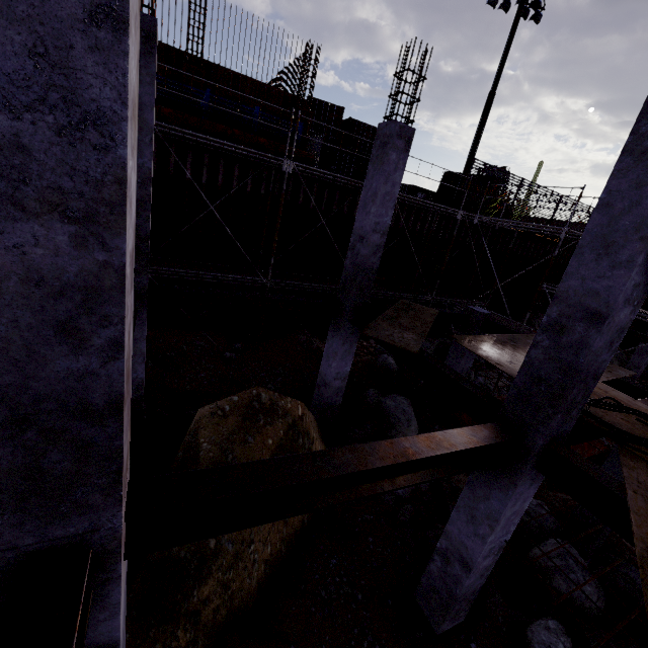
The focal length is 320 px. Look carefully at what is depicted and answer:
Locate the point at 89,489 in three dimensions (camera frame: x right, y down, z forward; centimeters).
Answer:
(-125, 89, 173)

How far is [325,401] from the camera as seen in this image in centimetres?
907

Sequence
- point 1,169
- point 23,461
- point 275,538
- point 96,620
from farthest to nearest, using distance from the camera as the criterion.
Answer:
point 275,538 > point 96,620 > point 23,461 > point 1,169

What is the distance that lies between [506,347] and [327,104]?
20.3m

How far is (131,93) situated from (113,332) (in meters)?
0.99

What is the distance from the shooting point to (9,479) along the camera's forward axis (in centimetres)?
154

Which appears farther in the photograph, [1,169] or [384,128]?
[384,128]

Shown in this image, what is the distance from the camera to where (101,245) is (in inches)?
52.6

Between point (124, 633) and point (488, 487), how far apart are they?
4439 mm

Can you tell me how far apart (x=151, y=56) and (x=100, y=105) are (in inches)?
204

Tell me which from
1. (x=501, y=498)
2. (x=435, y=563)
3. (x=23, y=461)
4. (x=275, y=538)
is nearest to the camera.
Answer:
(x=23, y=461)

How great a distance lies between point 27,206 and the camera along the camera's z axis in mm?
1194

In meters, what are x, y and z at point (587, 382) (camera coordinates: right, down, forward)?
(3.15, 0.70, 3.88)

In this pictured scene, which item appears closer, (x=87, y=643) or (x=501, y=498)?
(x=87, y=643)

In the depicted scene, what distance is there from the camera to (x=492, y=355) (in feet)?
21.7

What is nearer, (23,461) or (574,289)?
(23,461)

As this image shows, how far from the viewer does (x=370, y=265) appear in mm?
7930

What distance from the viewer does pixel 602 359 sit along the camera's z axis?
3.81 meters

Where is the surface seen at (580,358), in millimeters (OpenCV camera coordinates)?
(2901, 395, 3662)

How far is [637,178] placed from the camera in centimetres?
329

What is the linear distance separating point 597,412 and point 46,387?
22.1 ft

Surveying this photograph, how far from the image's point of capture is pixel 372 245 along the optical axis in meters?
7.73

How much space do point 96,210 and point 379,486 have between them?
3.25 meters
